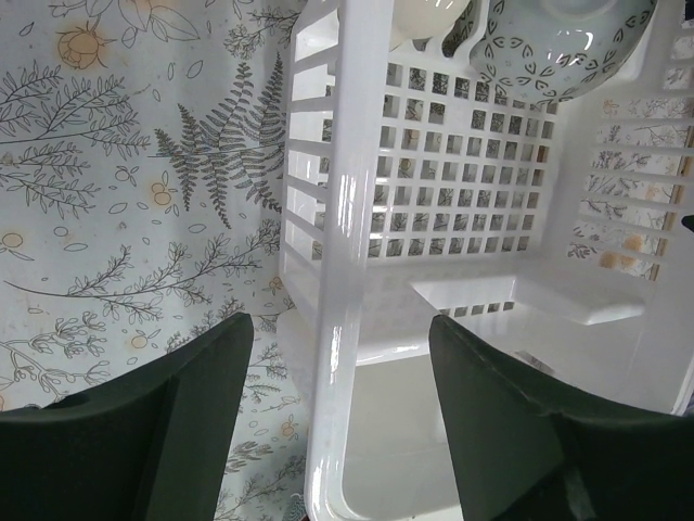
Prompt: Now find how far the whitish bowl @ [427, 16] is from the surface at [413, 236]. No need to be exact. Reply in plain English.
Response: Approximately 0.15 m.

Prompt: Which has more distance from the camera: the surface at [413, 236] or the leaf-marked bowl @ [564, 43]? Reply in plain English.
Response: The surface at [413, 236] is the more distant one.

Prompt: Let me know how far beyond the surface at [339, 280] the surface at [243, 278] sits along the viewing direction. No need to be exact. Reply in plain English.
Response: My estimate is 0.14 m.

